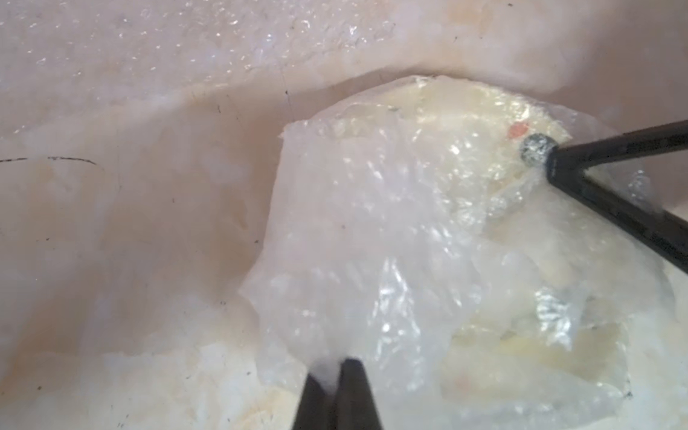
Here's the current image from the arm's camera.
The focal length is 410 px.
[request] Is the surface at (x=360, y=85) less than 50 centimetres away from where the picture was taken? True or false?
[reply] true
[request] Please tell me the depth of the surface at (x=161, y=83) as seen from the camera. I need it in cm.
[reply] 20.1 centimetres
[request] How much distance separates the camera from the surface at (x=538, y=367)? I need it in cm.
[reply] 19.9 centimetres
